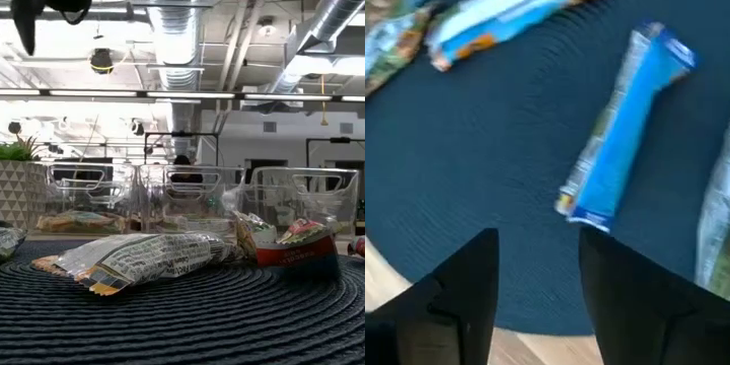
| forward distance from the jaw tips along the approach axis to the bright blue bar at (625, 127) | 5.5 inches. |
| the bright blue bar at (625, 127) side relative to gripper (left/right) | Right. |
| the bright blue bar at (625, 127) vertical displacement from gripper boresight, wrist camera | Up by 0.3 inches. |
